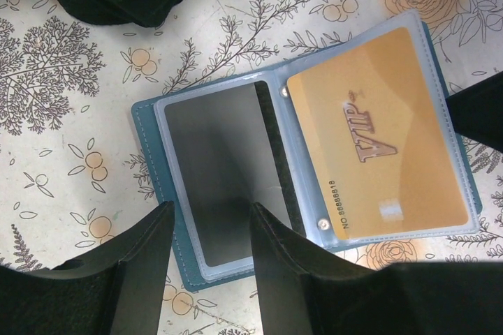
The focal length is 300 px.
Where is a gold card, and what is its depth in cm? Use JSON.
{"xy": [366, 111], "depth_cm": 13.3}
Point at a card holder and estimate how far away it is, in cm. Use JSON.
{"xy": [224, 134], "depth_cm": 15.8}
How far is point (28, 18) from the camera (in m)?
0.16
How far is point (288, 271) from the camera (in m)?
0.07
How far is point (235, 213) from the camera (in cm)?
15.7
